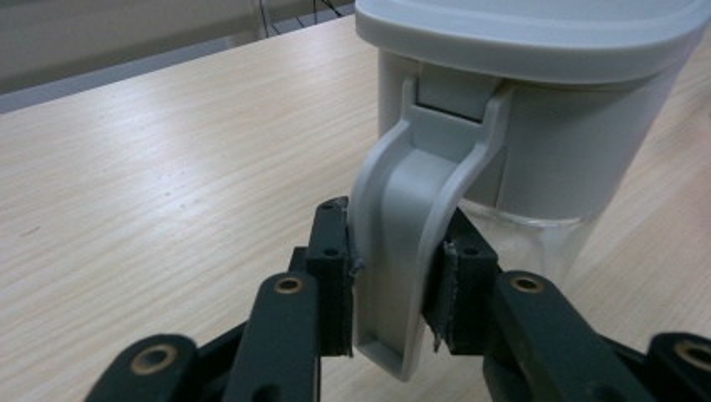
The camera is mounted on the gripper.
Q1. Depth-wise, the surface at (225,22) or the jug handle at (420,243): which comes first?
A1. the jug handle at (420,243)

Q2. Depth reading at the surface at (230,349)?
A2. 6.7 cm

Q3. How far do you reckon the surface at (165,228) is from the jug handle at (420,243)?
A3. 16.8 cm

